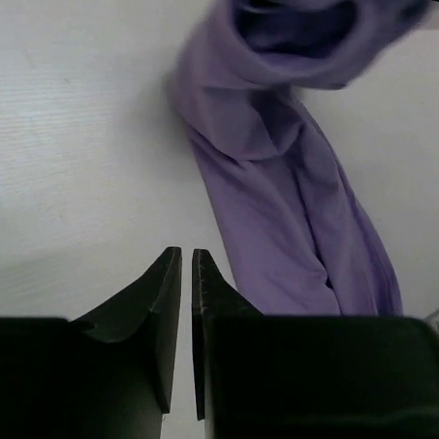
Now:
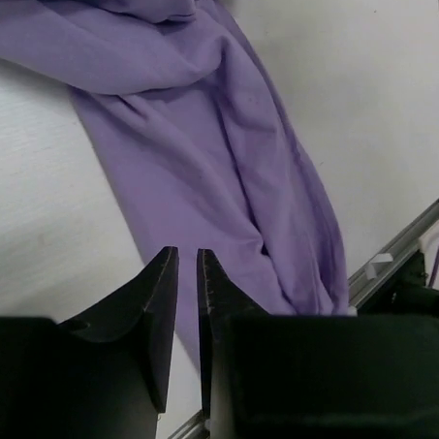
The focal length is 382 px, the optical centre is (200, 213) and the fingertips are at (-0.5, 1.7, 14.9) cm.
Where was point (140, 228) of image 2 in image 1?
[234, 254]
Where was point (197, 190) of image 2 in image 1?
[276, 226]
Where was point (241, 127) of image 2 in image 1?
[311, 182]
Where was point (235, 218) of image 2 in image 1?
[304, 252]
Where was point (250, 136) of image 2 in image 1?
[318, 189]
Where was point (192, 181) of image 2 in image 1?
[273, 219]
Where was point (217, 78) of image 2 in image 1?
[295, 149]
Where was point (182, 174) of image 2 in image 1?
[266, 213]
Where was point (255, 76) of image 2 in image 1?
[323, 146]
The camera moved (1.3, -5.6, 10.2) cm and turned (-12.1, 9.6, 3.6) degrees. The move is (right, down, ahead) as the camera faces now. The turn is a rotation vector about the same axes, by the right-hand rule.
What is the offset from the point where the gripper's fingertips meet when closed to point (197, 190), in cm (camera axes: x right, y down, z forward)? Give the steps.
Same point in image 1: (276, 226)
Lens distortion: small
Without the rotation = (276, 226) rotated by (12.1, -9.6, -3.6) degrees = (210, 142)
Disparity in y = 142 − 190 = -48 px
Pixels from centre = 142 − 213 = -71 px
Depth = (focal length × move down − pixels from centre × move ahead) ÷ disparity = (382 × (-5.6) − (-71) × 10.2) ÷ (-48) = (-2139.2 − (-724.2)) ÷ (-48) = -1415 ÷ (-48) = 29.5 cm
Right of the camera = (x − centre x) × depth ÷ focal length = (197 − 200) × 29.5 ÷ 382 = -0.2 cm
Down from the camera = (y − centre y) × depth ÷ focal length = (190 − 213) × 29.5 ÷ 382 = -1.8 cm
Offset = (right, down, depth) − fingertips = (-0.2, -1.8, 29.5) − (-0.5, 1.7, 14.9) = (0.3, -3.5, 14.6) cm
Would the fingertips close on that exact spot? no
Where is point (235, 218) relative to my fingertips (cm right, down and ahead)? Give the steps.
Same point in image 1: (304, 252)
Lens distortion: small
Without the rotation = (304, 252) rotated by (12.1, -9.6, -3.6) degrees = (237, 166)
Disparity in y = 166 − 218 = -52 px
Pixels from centre = 166 − 213 = -47 px
Depth = (focal length × move down − pixels from centre × move ahead) ÷ disparity = (382 × (-5.6) − (-47) × 10.2) ÷ (-52) = (-2139.2 − (-479.4)) ÷ (-52) = -1659.8 ÷ (-52) = 31.9 cm
Right of the camera = (x − centre x) × depth ÷ focal length = (235 − 200) × 31.9 ÷ 382 = 2.9 cm
Down from the camera = (y − centre y) × depth ÷ focal length = (218 − 213) × 31.9 ÷ 382 = 0.4 cm
Offset = (right, down, depth) − fingertips = (2.9, 0.4, 31.9) − (-0.5, 1.7, 14.9) = (3.4, -1.3, 17.0) cm
Would the fingertips close on that exact spot? no
